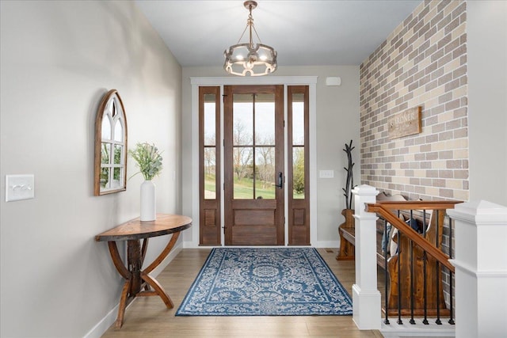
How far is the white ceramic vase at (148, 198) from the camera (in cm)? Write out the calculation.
Edge pixels: (147, 180), (147, 221)
Actual span ≈ 33.1 cm
Span in the image = 221 − 180 = 41 px
Focal length ≈ 310 px
Distance = focal length × actual span / span in the image = 310 × 33.1 / 41 = 250.3 cm
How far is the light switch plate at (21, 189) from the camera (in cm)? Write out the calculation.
Edge pixels: (5, 188), (34, 188)
Actual span ≈ 13.3 cm
Span in the image = 34 − 5 = 29 px
Distance = focal length × actual span / span in the image = 310 × 13.3 / 29 = 142.2 cm
